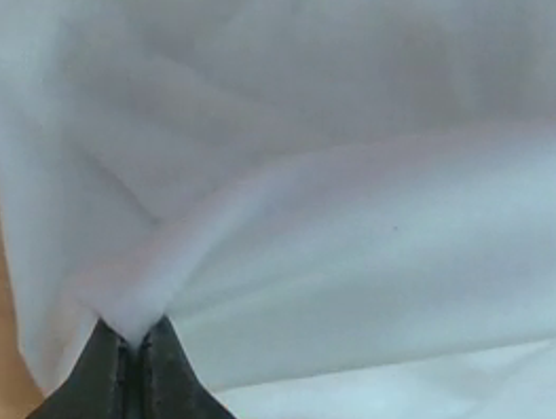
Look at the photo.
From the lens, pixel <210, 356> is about 159 millimeters away.
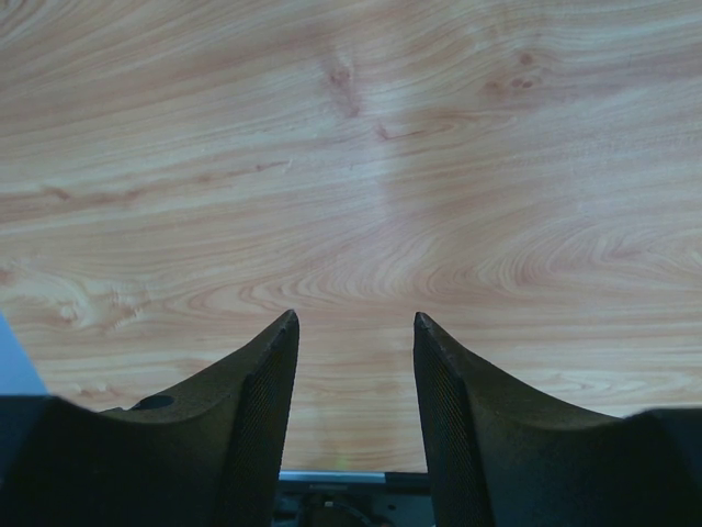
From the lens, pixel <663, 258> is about 230 millimeters away.
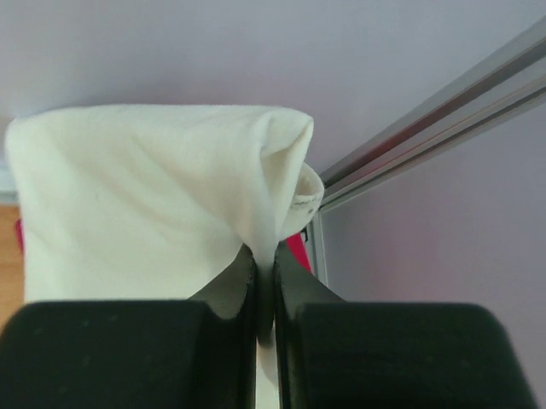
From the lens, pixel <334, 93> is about 220 millimeters away.
